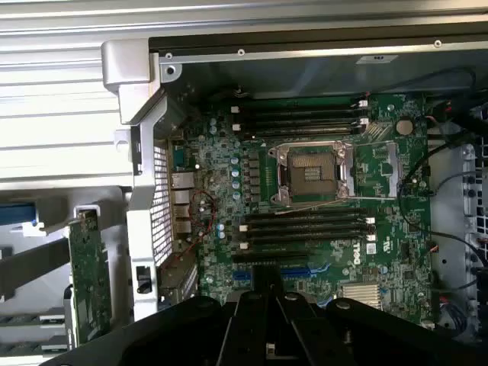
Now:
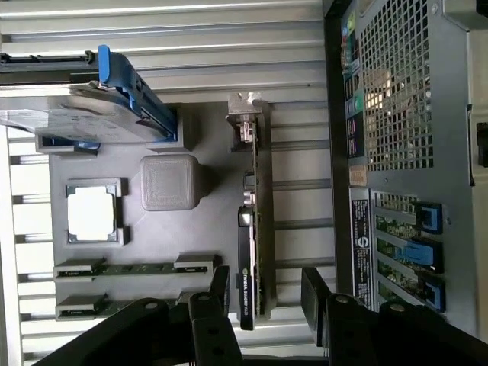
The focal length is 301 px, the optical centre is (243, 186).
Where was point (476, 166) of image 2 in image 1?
[136, 294]
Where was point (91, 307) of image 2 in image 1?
out of view
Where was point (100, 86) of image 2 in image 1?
out of view
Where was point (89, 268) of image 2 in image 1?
out of view
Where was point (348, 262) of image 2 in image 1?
hidden
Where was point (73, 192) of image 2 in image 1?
out of view
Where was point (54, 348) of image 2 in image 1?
out of view
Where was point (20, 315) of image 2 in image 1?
out of view
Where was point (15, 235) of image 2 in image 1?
out of view
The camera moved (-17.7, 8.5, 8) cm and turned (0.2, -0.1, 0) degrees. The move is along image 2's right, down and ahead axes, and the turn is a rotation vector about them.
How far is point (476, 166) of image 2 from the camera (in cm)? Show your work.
Same point in image 1: (136, 294)
Lens distortion: small
Without the rotation = (136, 294) rotated by (-0.2, 0.1, 0) degrees = (136, 295)
Disparity in x = 136 - 476 = -340 px
Pixels from centre = 136 - 243 = -107 px
Depth = (focal length * move right - pixels from centre * move ahead) / disparity = (301 * (-17.7) - (-107) * 8) / (-340) = (-5327.7 - (-856)) / (-340) = -4471.7 / (-340) = 13.2 cm
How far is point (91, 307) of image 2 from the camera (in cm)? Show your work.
Same point in image 1: out of view, so can't triangulate
Depth ~ 26.7 cm
